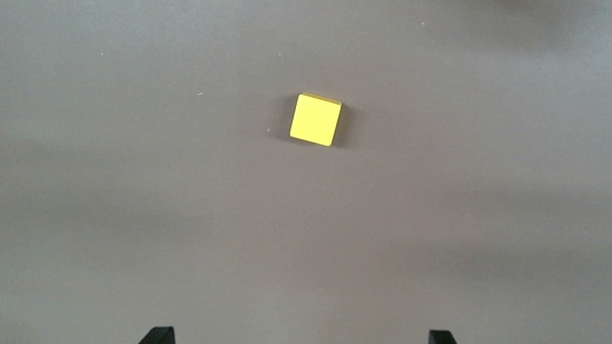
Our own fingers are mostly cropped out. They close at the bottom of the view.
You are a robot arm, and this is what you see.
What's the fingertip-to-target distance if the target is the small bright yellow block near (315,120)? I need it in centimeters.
About 35.8 cm

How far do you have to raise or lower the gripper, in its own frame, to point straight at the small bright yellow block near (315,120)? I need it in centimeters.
Up by 9.3 cm

